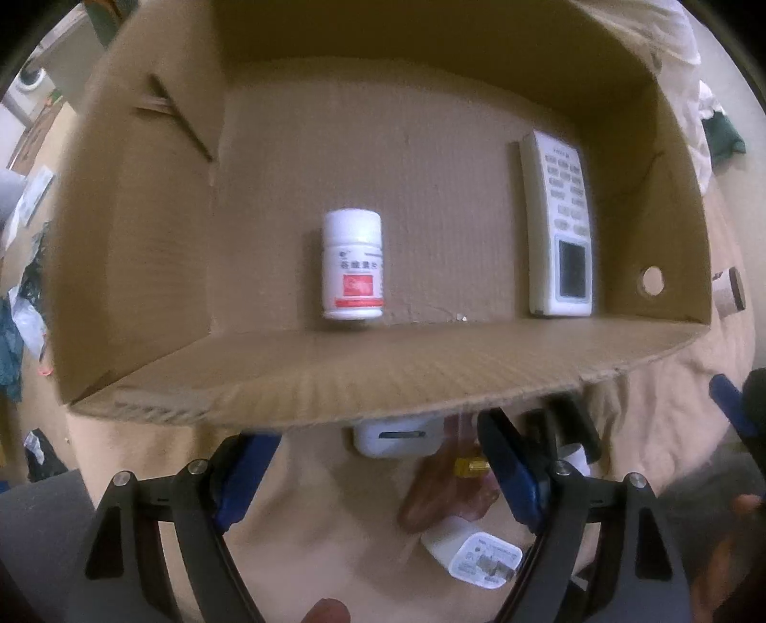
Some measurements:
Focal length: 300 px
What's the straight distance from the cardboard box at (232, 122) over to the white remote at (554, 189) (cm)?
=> 20 cm
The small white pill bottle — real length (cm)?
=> 5 cm
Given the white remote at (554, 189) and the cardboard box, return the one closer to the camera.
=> The cardboard box
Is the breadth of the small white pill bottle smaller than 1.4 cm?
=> No
